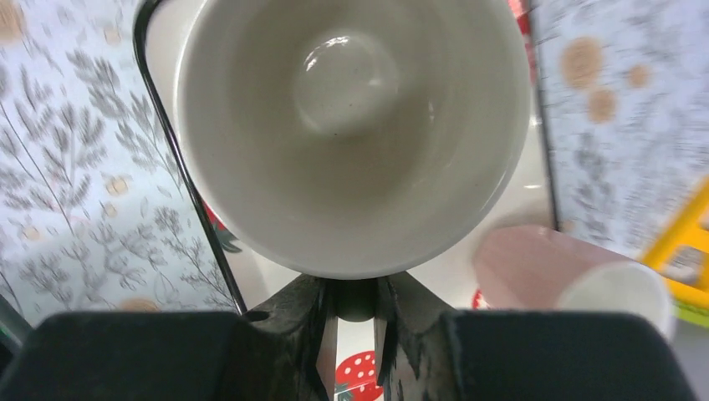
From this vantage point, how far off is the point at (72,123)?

From where the picture was taken, the point at (72,123) is about 9.4 inches away.

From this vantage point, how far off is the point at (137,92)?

From where the picture was taken, the point at (137,92) is about 9.5 inches away.

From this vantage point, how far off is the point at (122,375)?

From where the picture was taken, the point at (122,375) is about 1.2 inches away.

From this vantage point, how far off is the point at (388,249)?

From where the picture was taken, the point at (388,249) is about 3.8 inches away.

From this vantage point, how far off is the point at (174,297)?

From where the picture was taken, the point at (174,297) is about 10.9 inches away.

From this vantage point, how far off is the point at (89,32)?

From where the picture was taken, the point at (89,32) is about 9.0 inches away.

